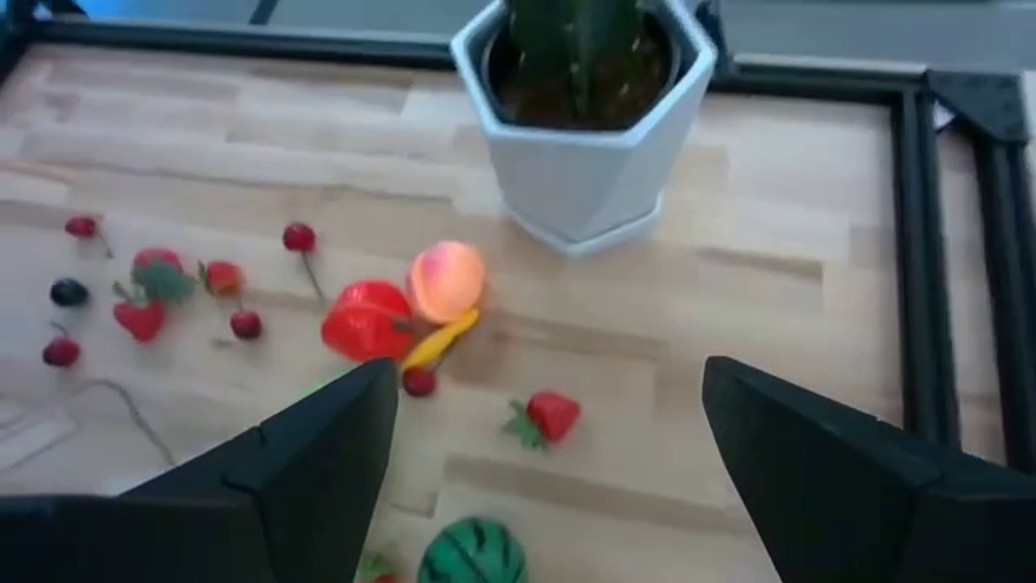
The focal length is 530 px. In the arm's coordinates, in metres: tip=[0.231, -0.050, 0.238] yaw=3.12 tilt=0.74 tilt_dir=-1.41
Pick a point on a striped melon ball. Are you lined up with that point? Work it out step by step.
Striped melon ball: pixel (473, 553)
Going straight down, the gripper lands at: (596, 454)
Error right in the picture ≈ -0.067 m
Error up in the picture ≈ -0.054 m
Picture right, in the arm's axes = (cos(yaw), sin(yaw)) = (cos(3.12), sin(3.12)) = (-1.000, 0.022)
Picture up, in the arm's axes = (-sin(yaw), cos(yaw)) = (-0.022, -1.000)
Move = error right × picture right + error up × picture up = -0.067 × (-1.000, 0.022) + (-0.054) × (-0.022, -1.000) = (0.068, 0.053) m
Target = tip + move = (0.231, -0.050) + (0.068, 0.053) = (0.299, 0.003) m
Distance to move = √(0.068² + 0.053²) = 0.086 m
Lined up (within 0.02 m)? 0.086 ≥ 0.02, so no
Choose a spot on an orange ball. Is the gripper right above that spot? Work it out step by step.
Orange ball: pixel (447, 268)
Going straight down, the gripper lands at: (596, 454)
Error right in the picture ≈ -0.094 m
Error up in the picture ≈ 0.120 m
Picture right, in the arm's axes = (cos(yaw), sin(yaw)) = (cos(3.12), sin(3.12)) = (-1.000, 0.022)
Picture up, in the arm's axes = (-sin(yaw), cos(yaw)) = (-0.022, -1.000)
Move = error right × picture right + error up × picture up = -0.094 × (-1.000, 0.022) + 0.120 × (-0.022, -1.000) = (0.091, -0.122) m
Target = tip + move = (0.231, -0.050) + (0.091, -0.122) = (0.322, -0.172) m
Distance to move = √(0.091² + (-0.122)²) = 0.152 m
Lined up (within 0.02 m)? 0.152 ≥ 0.02, so no
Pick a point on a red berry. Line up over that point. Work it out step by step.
Red berry: pixel (300, 237)
Going straight down, the gripper lands at: (596, 454)
Error right in the picture ≈ -0.221 m
Error up in the picture ≈ 0.163 m
Picture right, in the arm's axes = (cos(yaw), sin(yaw)) = (cos(3.12), sin(3.12)) = (-1.000, 0.022)
Picture up, in the arm's axes = (-sin(yaw), cos(yaw)) = (-0.022, -1.000)
Move = error right × picture right + error up × picture up = -0.221 × (-1.000, 0.022) + 0.163 × (-0.022, -1.000) = (0.217, -0.168) m
Target = tip + move = (0.231, -0.050) + (0.217, -0.168) = (0.448, -0.218) m
Distance to move = √(0.217² + (-0.168)²) = 0.274 m
Lined up to begin with (within 0.02 m)? 0.274 ≥ 0.02, so no
